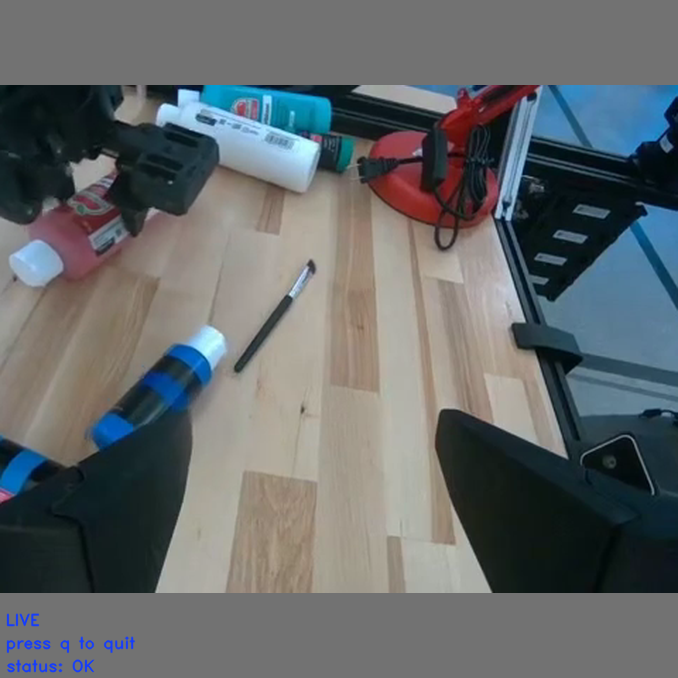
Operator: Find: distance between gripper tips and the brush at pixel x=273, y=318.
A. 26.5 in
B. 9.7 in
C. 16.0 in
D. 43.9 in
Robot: B. 9.7 in
